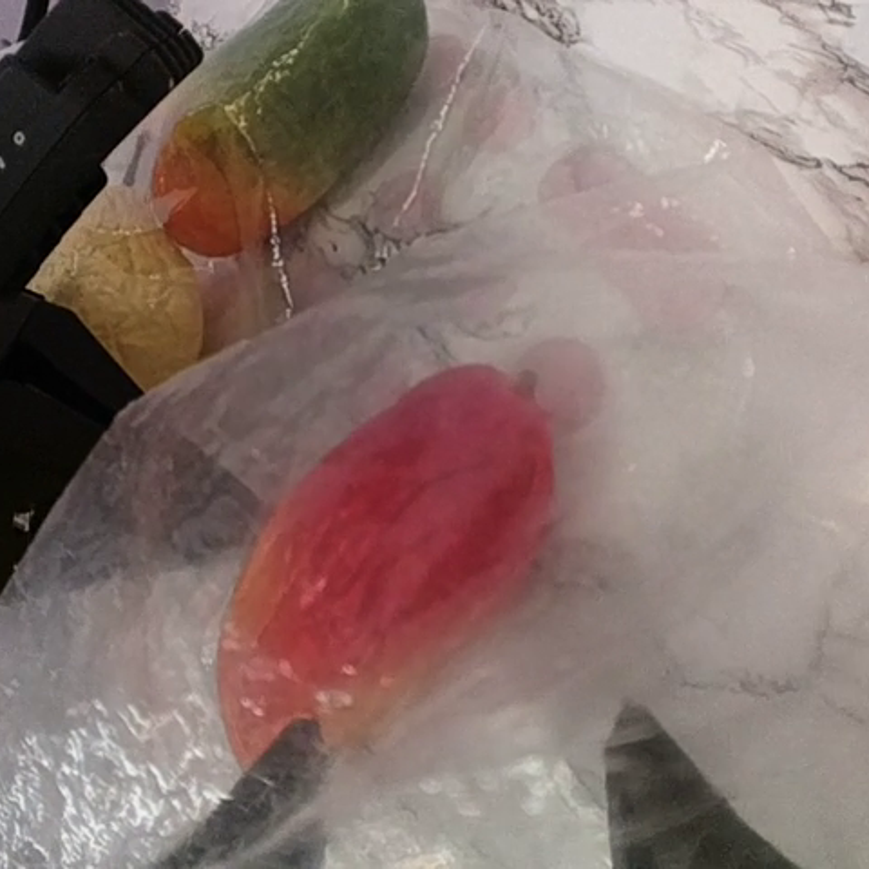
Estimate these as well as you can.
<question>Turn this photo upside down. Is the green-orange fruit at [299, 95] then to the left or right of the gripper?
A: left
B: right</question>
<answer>B</answer>
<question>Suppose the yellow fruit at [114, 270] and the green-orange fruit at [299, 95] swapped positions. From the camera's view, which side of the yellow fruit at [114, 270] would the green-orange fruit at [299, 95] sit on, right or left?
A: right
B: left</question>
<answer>B</answer>
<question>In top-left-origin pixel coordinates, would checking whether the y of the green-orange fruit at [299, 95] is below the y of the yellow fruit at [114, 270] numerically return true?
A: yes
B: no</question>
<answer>A</answer>
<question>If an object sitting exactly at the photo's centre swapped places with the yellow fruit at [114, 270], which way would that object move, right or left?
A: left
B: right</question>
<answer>A</answer>
